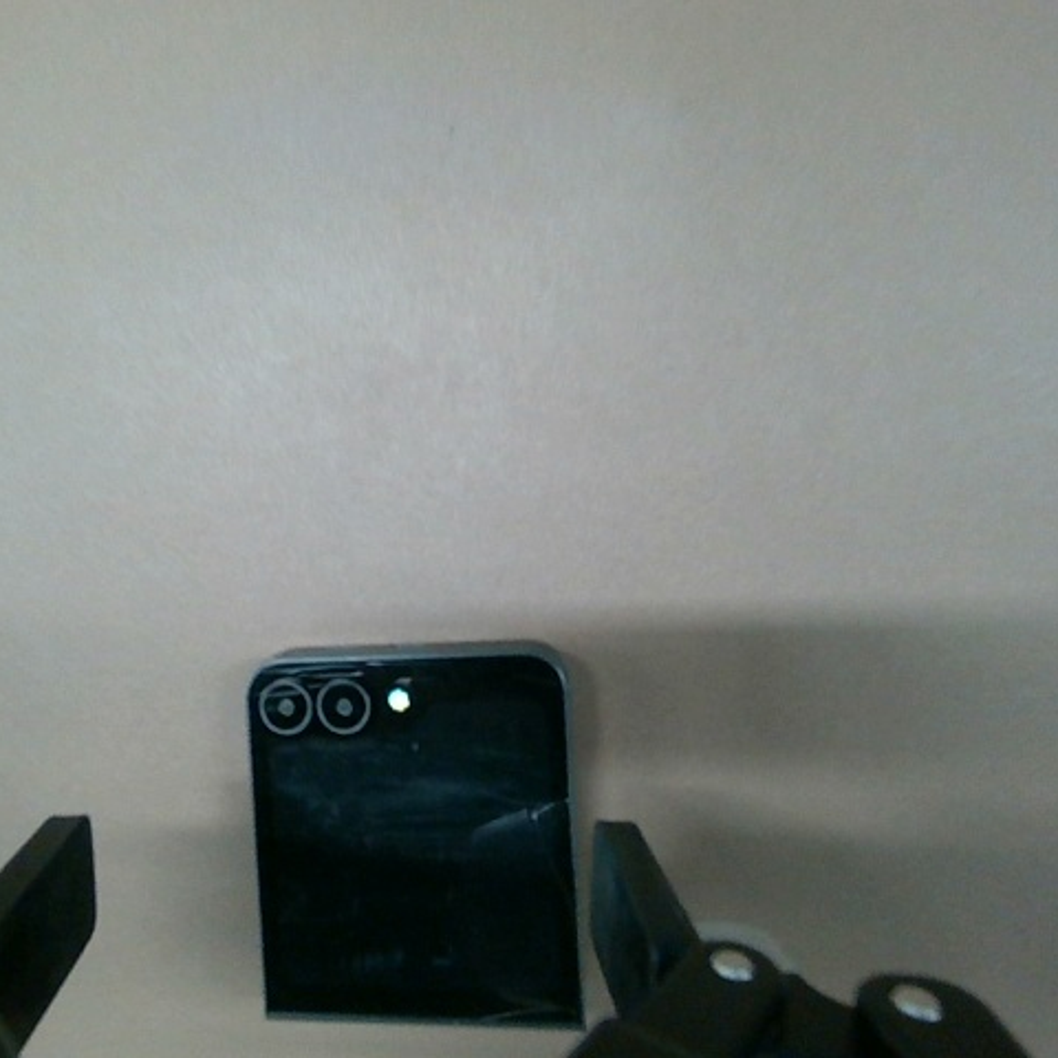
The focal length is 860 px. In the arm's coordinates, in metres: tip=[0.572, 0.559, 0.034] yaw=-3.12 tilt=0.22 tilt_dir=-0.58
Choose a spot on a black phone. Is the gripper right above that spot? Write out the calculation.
Black phone: pixel (413, 821)
Spot straight below the gripper: (377, 803)
Error right in the picture ≈ 0.008 m
Error up in the picture ≈ -0.004 m
Picture right, in the arm's axes = (cos(yaw), sin(yaw)) = (cos(-3.12), sin(-3.12)) = (-1.000, -0.022)
Picture up, in the arm's axes = (-sin(yaw), cos(yaw)) = (0.022, -1.000)
Move = error right * picture right + error up * picture up = 0.008 * (-1.000, -0.022) + (-0.004) * (0.022, -1.000) = (-0.008, 0.004) m
Target = tip + move = (0.572, 0.559) + (-0.008, 0.004) = (0.564, 0.563) m
Length of the move = sqrt((-0.008)^2 + 0.004^2) = 0.009 m
Lined up (within 0.02 m)? 0.009 < 0.02, so yes
